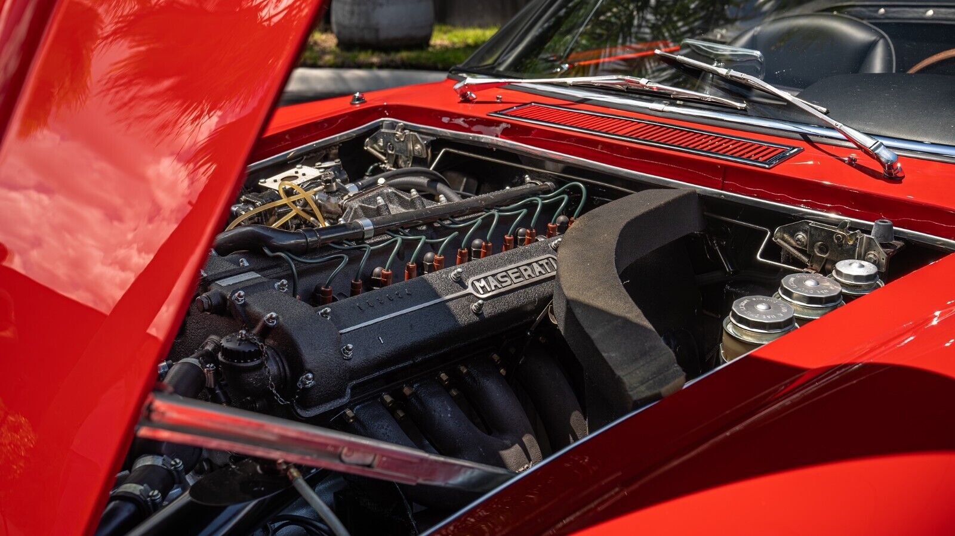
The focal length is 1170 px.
Euclidean distance point 740,97 to the metal reservoir cap near 762,314 = 50 centimetres.
lens-to-metal reservoir cap near 762,314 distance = 126 centimetres.
est. distance the hood support rod near 308,445 to point 939,419 = 59 centimetres.
the hood support rod near 308,445 observed depth = 100 centimetres.
direct distance point 356,312–point 761,279 = 54 centimetres.
measured depth of point 939,419 = 111 centimetres.
camera-to-point 356,312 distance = 136 centimetres.
measured depth of point 761,279 = 154 centimetres.
